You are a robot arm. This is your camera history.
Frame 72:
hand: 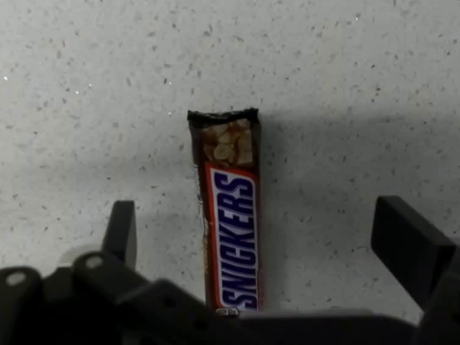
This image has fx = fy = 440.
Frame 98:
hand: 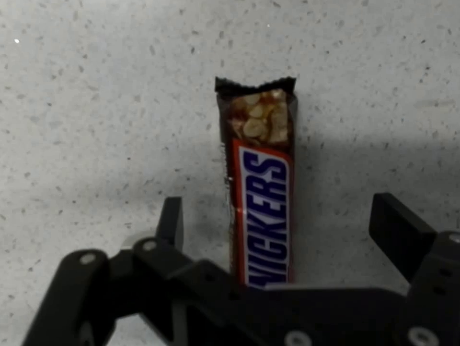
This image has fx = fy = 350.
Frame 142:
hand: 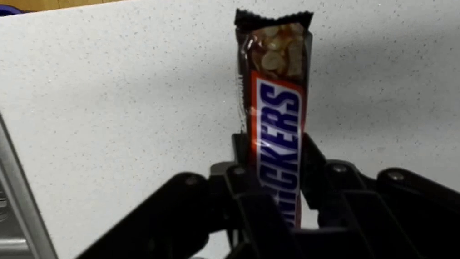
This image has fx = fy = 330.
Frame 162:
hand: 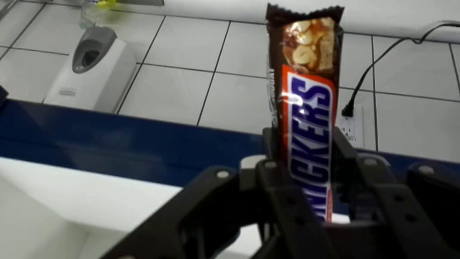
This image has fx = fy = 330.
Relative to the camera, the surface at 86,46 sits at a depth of 79.5 cm.
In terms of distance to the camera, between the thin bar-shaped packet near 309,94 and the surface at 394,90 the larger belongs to the surface at 394,90.
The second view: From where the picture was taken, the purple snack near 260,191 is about 15.0 cm away.
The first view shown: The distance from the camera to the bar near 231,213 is 21.5 cm.
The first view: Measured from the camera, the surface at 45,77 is 20.3 cm away.
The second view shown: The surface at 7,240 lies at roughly 17.1 cm from the camera.
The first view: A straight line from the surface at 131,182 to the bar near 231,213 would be 5.4 cm long.
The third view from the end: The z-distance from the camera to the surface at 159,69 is 15.4 cm.
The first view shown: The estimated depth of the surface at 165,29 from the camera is 20.5 cm.
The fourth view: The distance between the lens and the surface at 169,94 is 83.0 cm.
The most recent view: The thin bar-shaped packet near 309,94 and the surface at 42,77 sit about 92.4 cm from each other.
